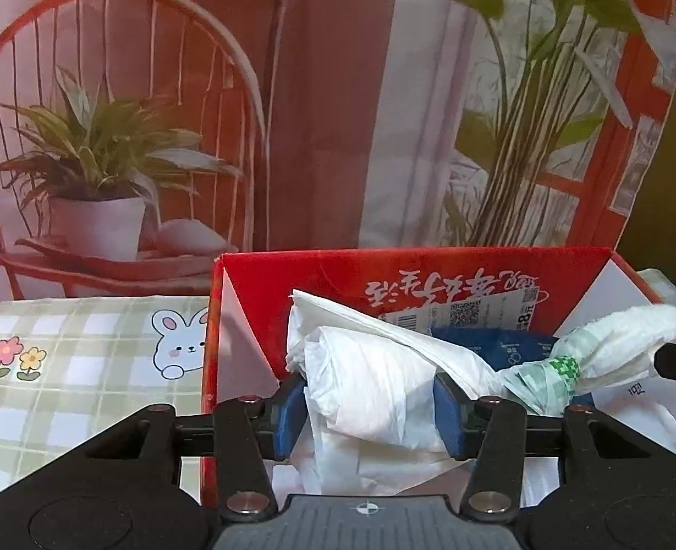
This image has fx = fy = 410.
- camera distance difference the green checked bunny-print cloth @ [74, 352] vs the open red box @ [245, 297]: 0.067 m
- distance from the green checked bunny-print cloth @ [74, 352] to the open red box @ [245, 297]: 0.210 m
- the point at [188, 121] distance from viewpoint: 0.400 m
- the point at [59, 137] z-depth: 0.386 m
- the point at [23, 316] z distance from camera: 0.353 m
